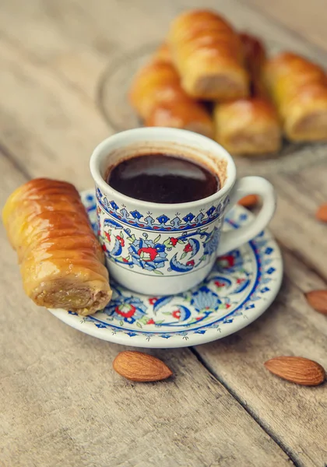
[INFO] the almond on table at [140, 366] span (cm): 2.6
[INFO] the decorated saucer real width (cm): 9.9
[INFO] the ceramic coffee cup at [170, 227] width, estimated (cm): 7.4
